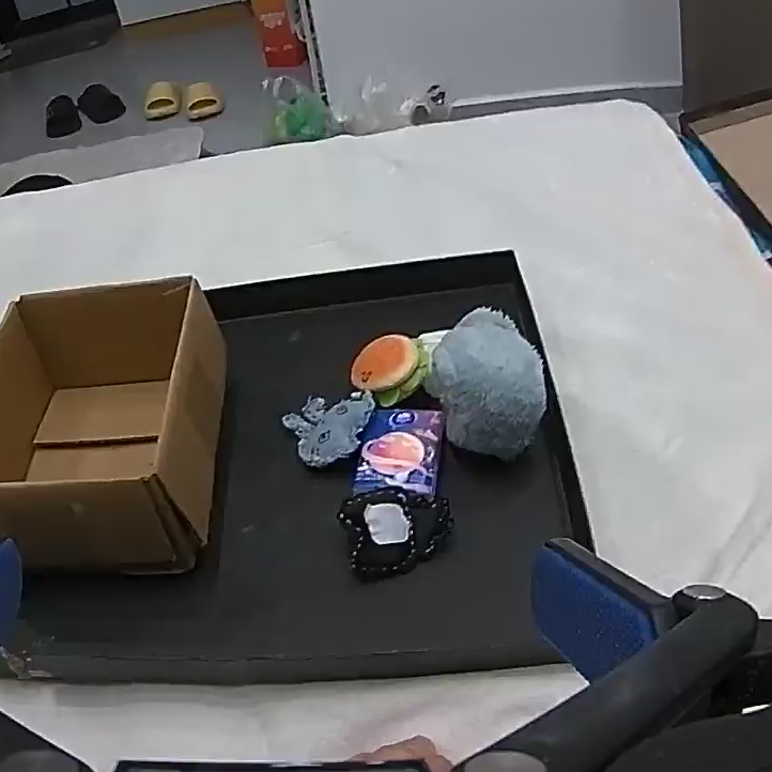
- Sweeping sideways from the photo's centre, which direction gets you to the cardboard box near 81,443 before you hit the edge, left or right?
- left
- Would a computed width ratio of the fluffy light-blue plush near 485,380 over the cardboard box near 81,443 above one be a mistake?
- yes
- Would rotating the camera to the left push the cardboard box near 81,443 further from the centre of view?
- no
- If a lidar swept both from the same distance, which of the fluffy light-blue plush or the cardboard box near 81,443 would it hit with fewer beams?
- the fluffy light-blue plush
